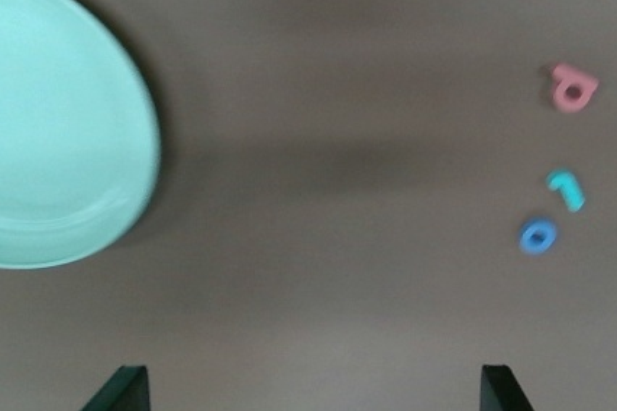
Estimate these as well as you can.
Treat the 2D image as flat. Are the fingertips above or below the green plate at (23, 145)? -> Below.
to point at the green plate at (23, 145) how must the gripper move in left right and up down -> Left 7.8 inches / up 2.3 inches.
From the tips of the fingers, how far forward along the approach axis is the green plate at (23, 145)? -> 7.7 inches.
